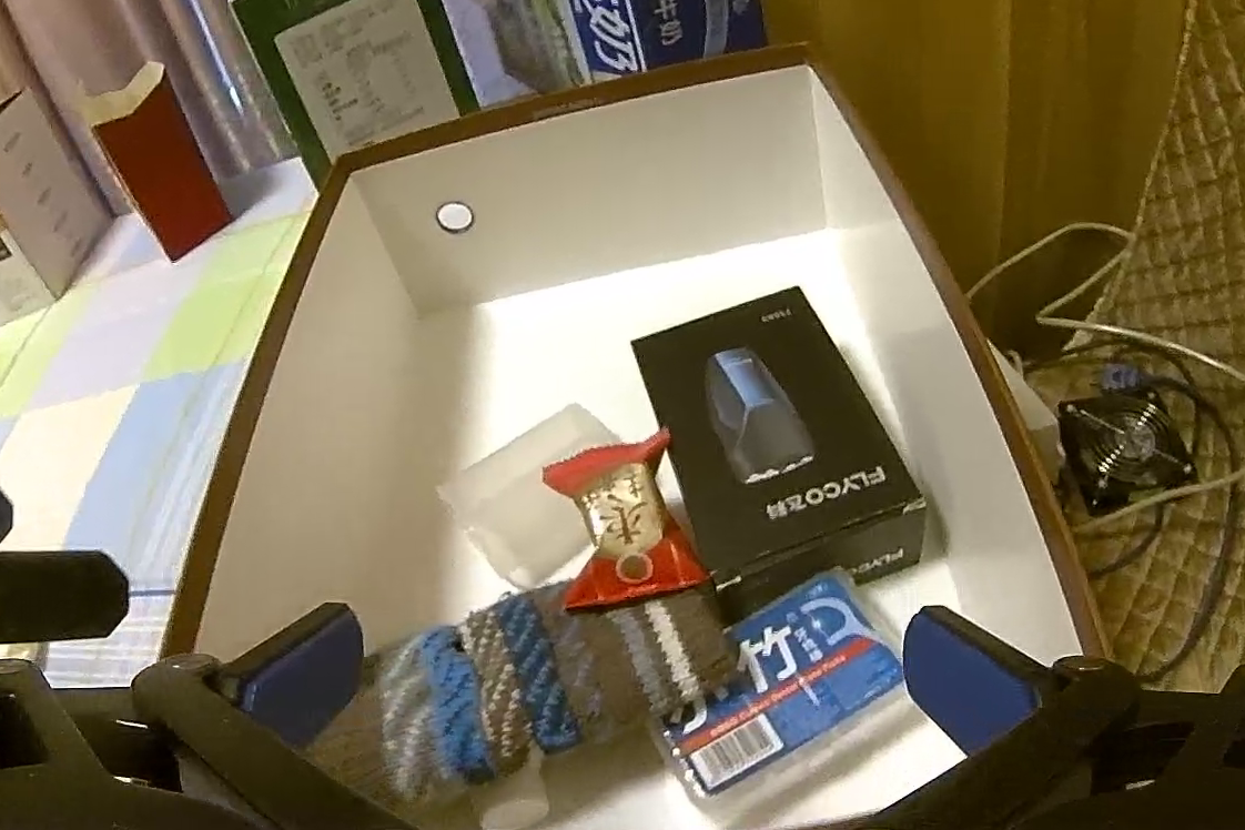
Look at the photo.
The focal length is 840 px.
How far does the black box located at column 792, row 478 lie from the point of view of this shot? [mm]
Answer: 289 mm
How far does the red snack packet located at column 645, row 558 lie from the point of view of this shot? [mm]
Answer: 281 mm
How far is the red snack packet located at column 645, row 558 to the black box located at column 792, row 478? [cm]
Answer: 5.9 cm
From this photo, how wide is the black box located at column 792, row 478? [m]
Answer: 0.076 m
